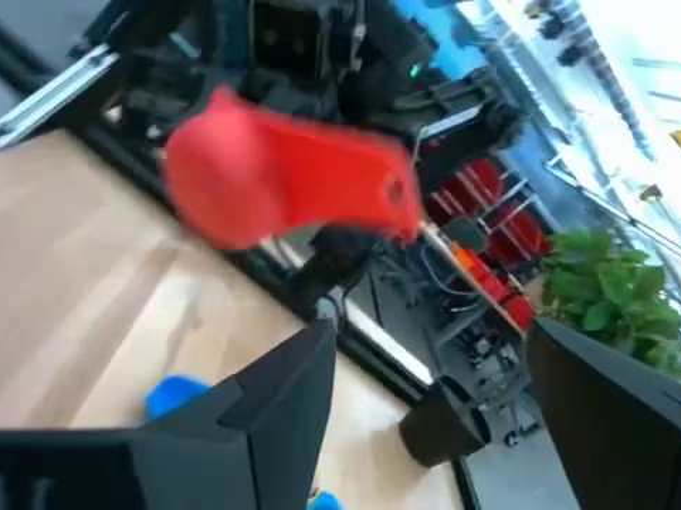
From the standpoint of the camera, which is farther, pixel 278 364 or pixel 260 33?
pixel 260 33

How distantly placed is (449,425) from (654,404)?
592 millimetres

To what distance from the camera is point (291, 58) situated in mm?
272

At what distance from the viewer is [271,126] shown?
17.0 centimetres

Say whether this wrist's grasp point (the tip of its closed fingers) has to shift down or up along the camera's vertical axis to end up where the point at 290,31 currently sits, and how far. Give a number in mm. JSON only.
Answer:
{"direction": "up", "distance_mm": 146}

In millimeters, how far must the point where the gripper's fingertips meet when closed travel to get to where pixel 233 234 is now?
110

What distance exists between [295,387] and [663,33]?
4211 mm

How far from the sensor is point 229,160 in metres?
0.173

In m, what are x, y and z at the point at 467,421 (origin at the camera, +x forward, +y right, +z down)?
(0.620, 0.176, 0.231)

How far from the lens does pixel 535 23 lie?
13.124 feet

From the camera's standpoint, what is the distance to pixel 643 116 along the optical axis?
378.1cm

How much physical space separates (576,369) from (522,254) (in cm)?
461.5

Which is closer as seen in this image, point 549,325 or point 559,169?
point 549,325

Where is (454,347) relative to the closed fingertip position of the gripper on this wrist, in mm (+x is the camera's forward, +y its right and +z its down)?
(4050, 1037, 838)

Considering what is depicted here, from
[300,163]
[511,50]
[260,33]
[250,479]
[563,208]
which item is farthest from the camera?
[563,208]

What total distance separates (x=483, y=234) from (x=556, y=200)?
1.263 meters

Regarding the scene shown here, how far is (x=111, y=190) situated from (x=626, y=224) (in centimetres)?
506.6

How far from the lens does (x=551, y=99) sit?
4194 mm

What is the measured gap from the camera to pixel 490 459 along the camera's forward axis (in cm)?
315.2

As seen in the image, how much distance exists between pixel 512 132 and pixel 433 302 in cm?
373.9

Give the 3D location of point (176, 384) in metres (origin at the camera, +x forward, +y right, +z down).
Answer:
(0.380, -0.130, 0.104)

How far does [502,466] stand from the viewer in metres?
3.258

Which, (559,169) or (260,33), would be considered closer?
(260,33)

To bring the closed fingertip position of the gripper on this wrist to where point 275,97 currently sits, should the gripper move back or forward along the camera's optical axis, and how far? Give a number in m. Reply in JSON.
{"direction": "forward", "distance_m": 0.136}

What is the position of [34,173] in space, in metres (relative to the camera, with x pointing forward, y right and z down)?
(0.458, -0.284, -0.076)

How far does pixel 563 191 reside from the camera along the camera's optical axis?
4.445 metres

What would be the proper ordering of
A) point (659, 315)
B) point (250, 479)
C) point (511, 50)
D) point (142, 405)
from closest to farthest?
point (250, 479) < point (142, 405) < point (659, 315) < point (511, 50)
